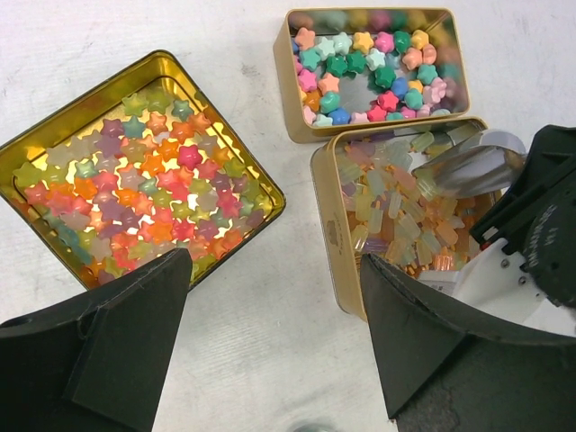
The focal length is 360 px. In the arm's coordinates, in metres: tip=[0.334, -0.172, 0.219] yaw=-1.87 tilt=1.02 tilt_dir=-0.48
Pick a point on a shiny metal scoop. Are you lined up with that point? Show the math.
Shiny metal scoop: at (482, 164)
Spot straight below the gripper: (231, 258)
Error right in the image ≈ 0.214 m
Error up in the image ≈ 0.085 m
Image right, in the arm's axes = (cos(yaw), sin(yaw)) = (cos(-1.87), sin(-1.87)) = (-0.295, -0.956)
Image up, in the arm's axes = (-sin(yaw), cos(yaw)) = (0.956, -0.295)
Move = error right × image right + error up × image up = 0.214 × (-0.295, -0.956) + 0.085 × (0.956, -0.295) = (0.018, -0.230) m
New position = tip + move = (0.334, -0.172) + (0.018, -0.230) = (0.352, -0.402) m
Length of the move = √(0.018² + (-0.230)²) = 0.231 m
Lined up (within 0.02 m)? 0.231 ≥ 0.02, so no
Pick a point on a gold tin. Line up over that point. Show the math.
Gold tin: at (436, 22)
Spot straight below the gripper: (231, 258)
Error right in the image ≈ 0.221 m
Error up in the image ≈ 0.263 m
Image right, in the arm's axes = (cos(yaw), sin(yaw)) = (cos(-1.87), sin(-1.87)) = (-0.295, -0.956)
Image up, in the arm's axes = (-sin(yaw), cos(yaw)) = (0.956, -0.295)
Move = error right × image right + error up × image up = 0.221 × (-0.295, -0.956) + 0.263 × (0.956, -0.295) = (0.186, -0.289) m
New position = tip + move = (0.334, -0.172) + (0.186, -0.289) = (0.520, -0.461) m
Length of the move = √(0.186² + (-0.289)²) = 0.344 m
Lined up before moving (within 0.02 m)? 0.344 ≥ 0.02, so no
